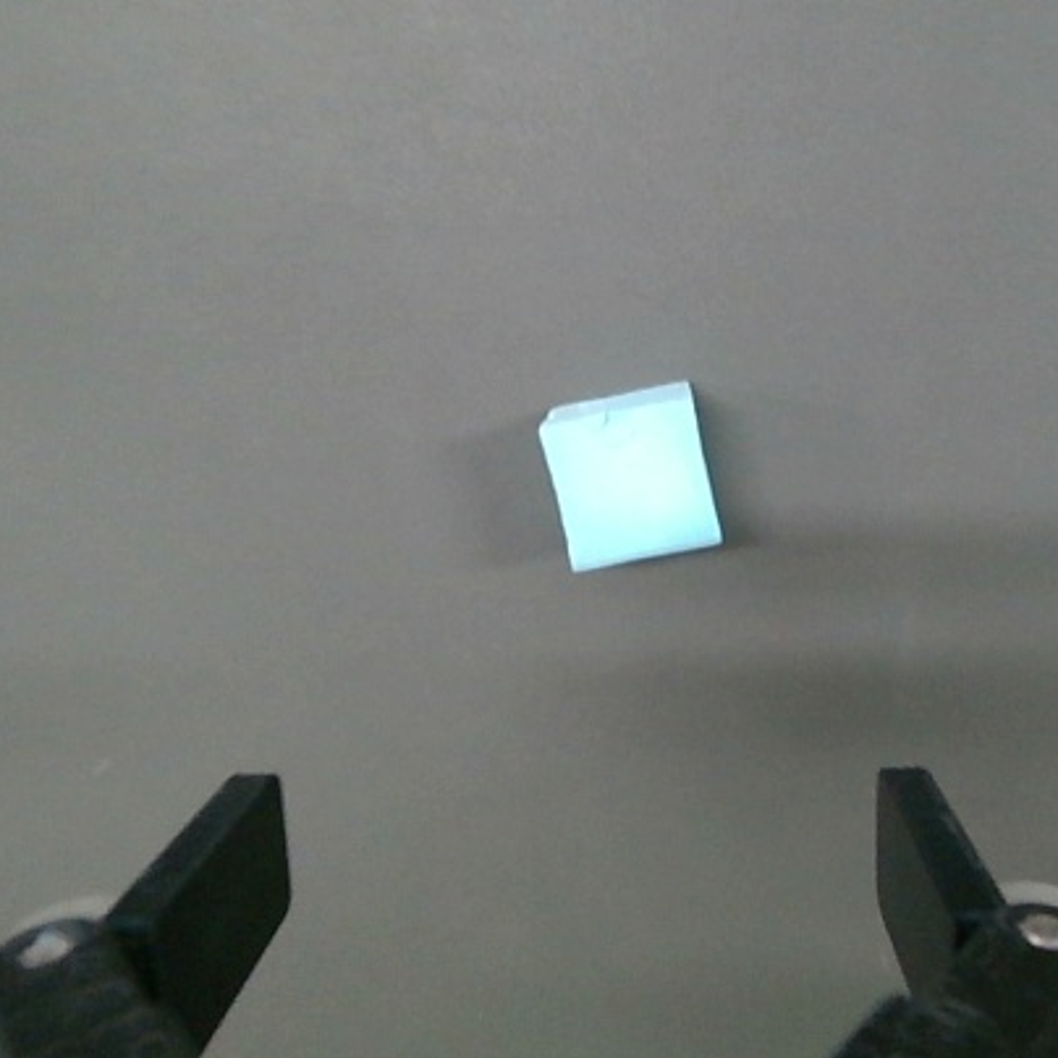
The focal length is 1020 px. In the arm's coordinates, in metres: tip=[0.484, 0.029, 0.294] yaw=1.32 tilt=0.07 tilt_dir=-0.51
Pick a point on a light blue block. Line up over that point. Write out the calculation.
Light blue block: at (627, 462)
Going straight down, the gripper lands at: (635, 515)
Offset right in the picture ≈ -0.002 m
Offset up in the picture ≈ 0.021 m
Picture right, in the arm's axes = (cos(yaw), sin(yaw)) = (cos(1.32), sin(1.32)) = (0.248, 0.969)
Picture up, in the arm's axes = (-sin(yaw), cos(yaw)) = (-0.969, 0.248)
Move = offset right × picture right + offset up × picture up = -0.002 × (0.248, 0.969) + 0.021 × (-0.969, 0.248) = (-0.021, 0.003) m
Goal = tip + move = (0.484, 0.029) + (-0.021, 0.003) = (0.463, 0.032) m
Length of the move = √((-0.021)² + 0.003²) = 0.021 m
Already lined up (within 0.02 m)? 0.021 ≥ 0.02, so no
